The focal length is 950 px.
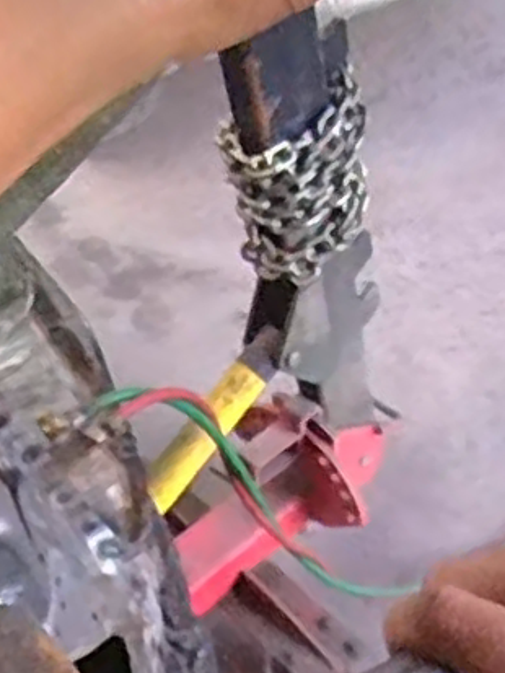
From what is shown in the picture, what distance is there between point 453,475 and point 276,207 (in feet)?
2.519

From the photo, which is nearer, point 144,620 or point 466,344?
point 144,620

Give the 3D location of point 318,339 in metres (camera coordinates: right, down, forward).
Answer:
(0.093, 0.005, 1.349)

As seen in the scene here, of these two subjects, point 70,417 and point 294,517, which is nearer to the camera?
point 70,417

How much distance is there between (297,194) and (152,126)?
1244 mm

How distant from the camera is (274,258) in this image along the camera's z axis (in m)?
1.258

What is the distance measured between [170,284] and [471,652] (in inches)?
72.03

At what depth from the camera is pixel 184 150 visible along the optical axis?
2.339 m

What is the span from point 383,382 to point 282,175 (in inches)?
34.48

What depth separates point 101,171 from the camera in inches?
94.40

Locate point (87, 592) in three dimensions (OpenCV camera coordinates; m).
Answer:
(-0.110, 0.170, 0.622)

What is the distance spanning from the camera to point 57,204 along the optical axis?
2.338 metres

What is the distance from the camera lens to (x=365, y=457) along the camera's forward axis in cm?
155.3

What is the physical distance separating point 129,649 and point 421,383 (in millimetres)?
1351

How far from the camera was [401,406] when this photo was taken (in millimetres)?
1932

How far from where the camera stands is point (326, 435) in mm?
1479

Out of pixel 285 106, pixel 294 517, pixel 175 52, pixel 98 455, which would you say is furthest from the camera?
pixel 294 517

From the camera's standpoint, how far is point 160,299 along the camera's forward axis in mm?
2095

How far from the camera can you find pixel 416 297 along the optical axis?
2.102m

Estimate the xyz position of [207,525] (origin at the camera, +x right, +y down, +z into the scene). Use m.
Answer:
(-0.070, 0.297, 1.481)

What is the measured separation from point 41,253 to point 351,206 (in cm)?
110.0

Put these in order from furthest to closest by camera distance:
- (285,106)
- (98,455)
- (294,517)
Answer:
(294,517), (285,106), (98,455)

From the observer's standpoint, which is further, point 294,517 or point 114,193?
point 114,193
